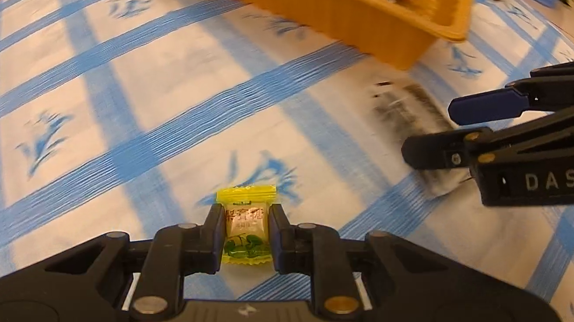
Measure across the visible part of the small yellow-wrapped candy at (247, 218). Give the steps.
True span ≈ 3.9 cm
Endpoints: (246, 186), (249, 265)
Span in pixels = √((249 - 246)² + (265 - 186)²) = 79 px
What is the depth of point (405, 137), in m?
0.192
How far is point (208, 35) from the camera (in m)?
0.272
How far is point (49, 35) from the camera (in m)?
0.291
